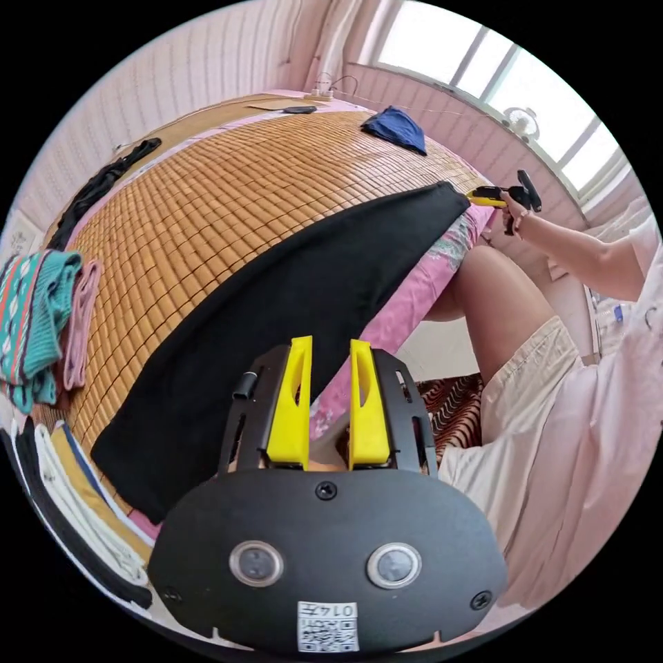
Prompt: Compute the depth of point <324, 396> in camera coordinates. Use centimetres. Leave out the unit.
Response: 25.9

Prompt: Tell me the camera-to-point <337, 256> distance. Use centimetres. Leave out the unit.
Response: 30.2

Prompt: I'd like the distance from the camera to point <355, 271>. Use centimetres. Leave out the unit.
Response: 30.1

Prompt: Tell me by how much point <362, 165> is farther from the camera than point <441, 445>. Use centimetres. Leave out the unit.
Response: 11.7

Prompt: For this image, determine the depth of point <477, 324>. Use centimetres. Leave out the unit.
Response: 36.0

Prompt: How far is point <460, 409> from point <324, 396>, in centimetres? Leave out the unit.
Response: 28.9

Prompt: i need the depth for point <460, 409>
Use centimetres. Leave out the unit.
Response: 33.4

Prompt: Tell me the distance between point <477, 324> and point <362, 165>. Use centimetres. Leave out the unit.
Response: 52.0

